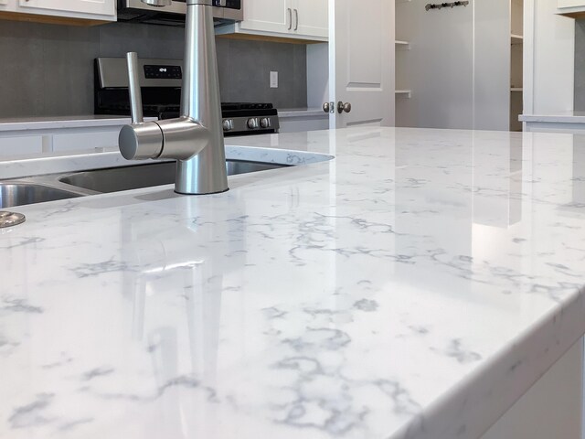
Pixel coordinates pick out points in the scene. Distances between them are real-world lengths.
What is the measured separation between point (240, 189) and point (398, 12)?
462cm

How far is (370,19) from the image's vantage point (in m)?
3.96

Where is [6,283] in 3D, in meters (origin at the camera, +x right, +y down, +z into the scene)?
(-0.21, 0.05, 0.47)

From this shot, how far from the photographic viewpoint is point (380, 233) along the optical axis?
1.94ft

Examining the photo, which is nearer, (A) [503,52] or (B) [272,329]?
(B) [272,329]

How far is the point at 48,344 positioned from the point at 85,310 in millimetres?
56

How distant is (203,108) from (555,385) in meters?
0.52

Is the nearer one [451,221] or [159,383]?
[159,383]

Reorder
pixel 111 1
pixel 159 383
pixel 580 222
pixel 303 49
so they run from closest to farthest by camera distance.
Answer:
pixel 159 383
pixel 580 222
pixel 111 1
pixel 303 49

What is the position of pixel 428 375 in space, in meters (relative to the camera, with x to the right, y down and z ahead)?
(0.07, 0.08, 0.31)

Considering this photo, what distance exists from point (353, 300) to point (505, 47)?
15.0 feet

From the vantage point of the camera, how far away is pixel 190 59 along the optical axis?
2.60ft

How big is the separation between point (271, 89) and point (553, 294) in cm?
388

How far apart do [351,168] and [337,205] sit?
0.31m

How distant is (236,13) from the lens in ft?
11.0

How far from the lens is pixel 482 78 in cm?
470

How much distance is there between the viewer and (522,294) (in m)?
0.41

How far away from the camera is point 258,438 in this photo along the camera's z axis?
25 centimetres

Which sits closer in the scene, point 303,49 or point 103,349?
point 103,349

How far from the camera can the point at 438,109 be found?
496 cm

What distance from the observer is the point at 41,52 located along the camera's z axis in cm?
309

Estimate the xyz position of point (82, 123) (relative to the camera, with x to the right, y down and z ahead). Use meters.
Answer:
(-0.87, -0.40, 2.62)

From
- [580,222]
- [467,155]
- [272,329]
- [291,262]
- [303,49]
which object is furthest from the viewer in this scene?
[303,49]
